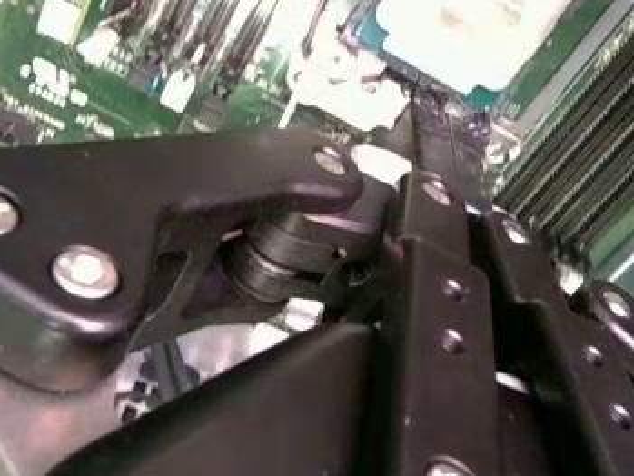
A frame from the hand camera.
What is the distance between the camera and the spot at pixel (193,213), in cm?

9.1 centimetres

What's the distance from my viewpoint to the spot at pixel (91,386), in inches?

2.9 inches

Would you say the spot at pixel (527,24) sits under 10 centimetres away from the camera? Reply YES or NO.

NO

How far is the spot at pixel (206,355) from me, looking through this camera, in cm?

30.3 centimetres

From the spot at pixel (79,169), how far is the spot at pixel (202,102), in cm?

11.8 centimetres

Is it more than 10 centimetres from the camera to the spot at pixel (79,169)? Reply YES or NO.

NO

